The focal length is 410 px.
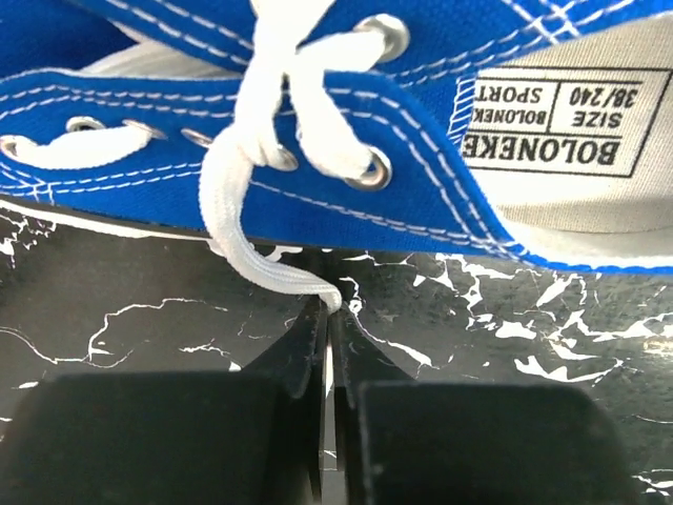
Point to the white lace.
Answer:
[237,226]

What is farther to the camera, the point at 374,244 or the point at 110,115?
the point at 374,244

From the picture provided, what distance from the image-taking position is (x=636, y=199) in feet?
0.365

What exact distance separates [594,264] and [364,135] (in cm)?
4.8

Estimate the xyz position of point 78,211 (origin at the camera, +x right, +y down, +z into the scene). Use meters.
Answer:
(-0.072, -0.012, 0.112)

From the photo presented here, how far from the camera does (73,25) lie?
0.264 ft

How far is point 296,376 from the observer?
7.8 centimetres

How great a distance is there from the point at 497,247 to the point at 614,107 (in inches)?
2.51

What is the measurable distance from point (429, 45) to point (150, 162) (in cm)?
7.1

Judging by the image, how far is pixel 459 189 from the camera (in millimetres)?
65

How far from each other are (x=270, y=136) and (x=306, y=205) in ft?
0.101

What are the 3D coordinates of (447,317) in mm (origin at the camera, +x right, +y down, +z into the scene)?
(41, 23, 152)

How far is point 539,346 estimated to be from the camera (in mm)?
155

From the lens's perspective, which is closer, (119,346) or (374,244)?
(374,244)

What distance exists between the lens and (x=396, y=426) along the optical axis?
0.032 m

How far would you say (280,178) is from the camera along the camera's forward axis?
0.085 metres

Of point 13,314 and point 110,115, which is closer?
point 110,115

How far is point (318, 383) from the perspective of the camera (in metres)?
0.077
